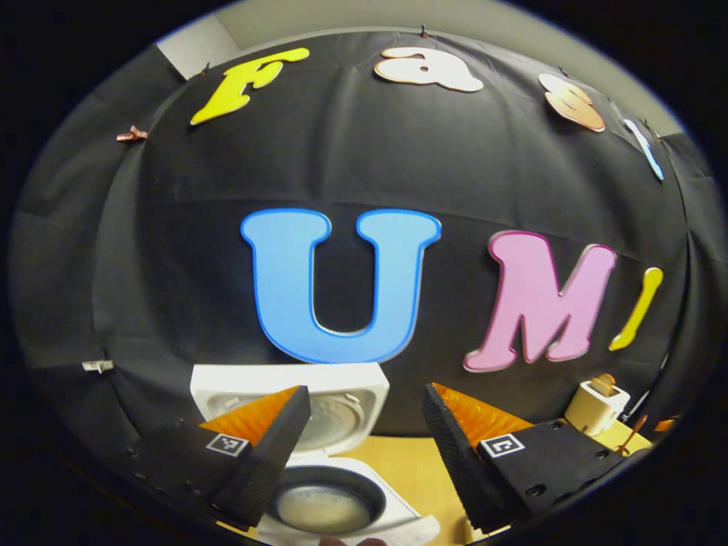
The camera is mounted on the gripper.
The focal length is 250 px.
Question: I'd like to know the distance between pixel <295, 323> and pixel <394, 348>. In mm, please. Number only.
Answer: 181

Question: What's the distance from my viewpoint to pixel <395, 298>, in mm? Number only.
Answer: 388

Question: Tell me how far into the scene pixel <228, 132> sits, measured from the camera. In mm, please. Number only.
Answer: 372

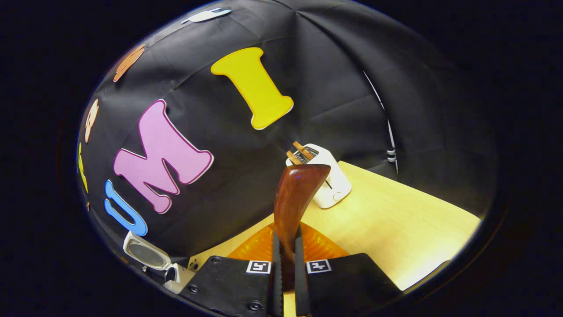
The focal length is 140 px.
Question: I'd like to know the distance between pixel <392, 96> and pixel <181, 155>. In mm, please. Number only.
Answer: 706

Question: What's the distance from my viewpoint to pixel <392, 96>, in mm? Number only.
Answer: 313

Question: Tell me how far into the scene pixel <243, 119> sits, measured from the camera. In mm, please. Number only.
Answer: 388

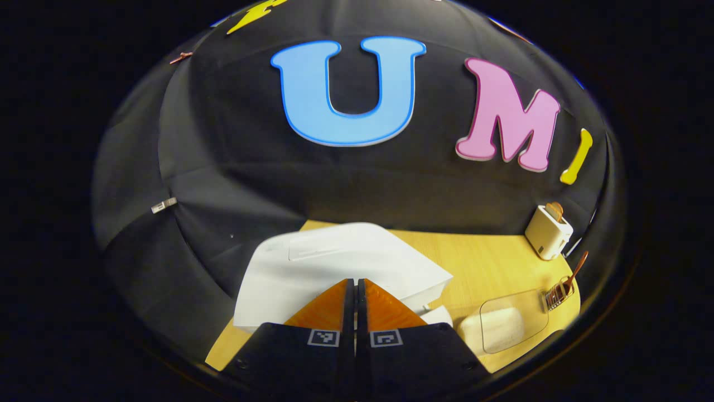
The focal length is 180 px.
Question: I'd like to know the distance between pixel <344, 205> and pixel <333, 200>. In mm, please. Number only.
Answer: 36

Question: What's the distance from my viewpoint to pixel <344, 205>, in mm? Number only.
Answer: 524

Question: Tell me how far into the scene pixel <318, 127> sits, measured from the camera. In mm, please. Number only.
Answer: 352

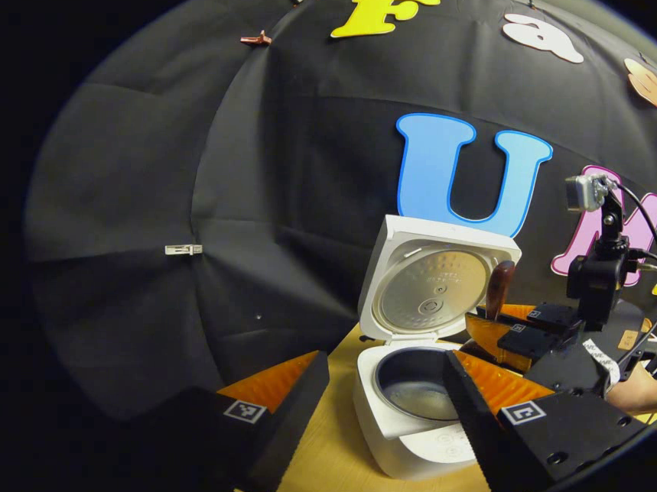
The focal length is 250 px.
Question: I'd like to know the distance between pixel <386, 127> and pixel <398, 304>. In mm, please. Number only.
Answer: 403

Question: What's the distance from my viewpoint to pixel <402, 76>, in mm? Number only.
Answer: 398

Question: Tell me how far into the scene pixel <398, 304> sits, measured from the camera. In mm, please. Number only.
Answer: 354

